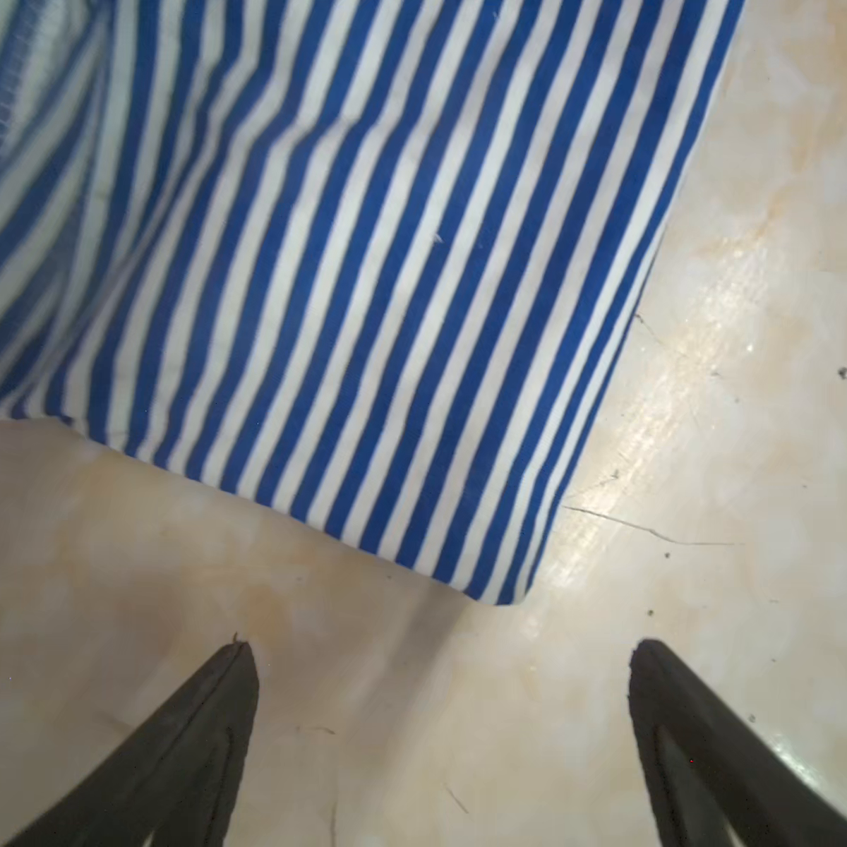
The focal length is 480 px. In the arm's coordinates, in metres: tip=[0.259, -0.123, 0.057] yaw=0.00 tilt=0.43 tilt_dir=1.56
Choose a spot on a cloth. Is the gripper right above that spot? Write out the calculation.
Cloth: at (281, 239)
Spot straight below the gripper: (430, 588)
Error right in the image ≈ -0.036 m
Error up in the image ≈ 0.087 m
Image right, in the arm's axes = (cos(yaw), sin(yaw)) = (cos(0.00), sin(0.00)) = (1.000, 0.000)
Image up, in the arm's axes = (-sin(yaw), cos(yaw)) = (0.000, 1.000)
Move = error right × image right + error up × image up = -0.036 × (1.000, 0.000) + 0.087 × (0.000, 1.000) = (-0.036, 0.087) m
Goal = tip + move = (0.259, -0.123) + (-0.036, 0.087) = (0.223, -0.036) m
Distance to move = √((-0.036)² + 0.087²) = 0.094 m
Lined up (within 0.02 m)? 0.094 ≥ 0.02, so no
